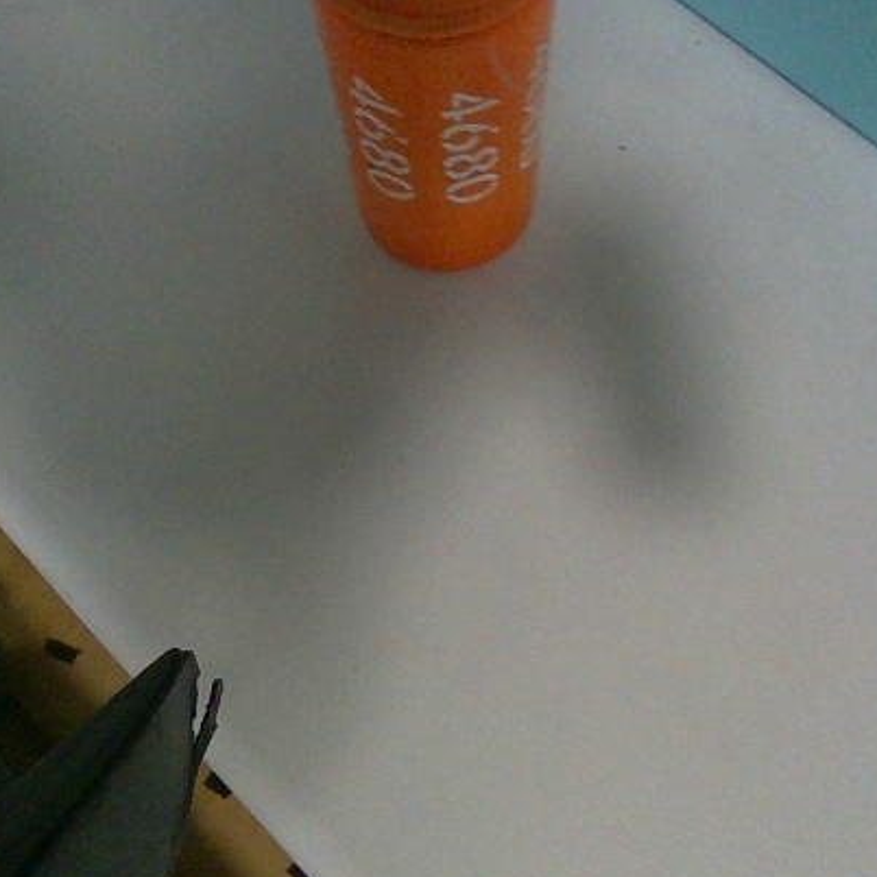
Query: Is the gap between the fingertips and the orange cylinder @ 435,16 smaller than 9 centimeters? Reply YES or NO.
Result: NO
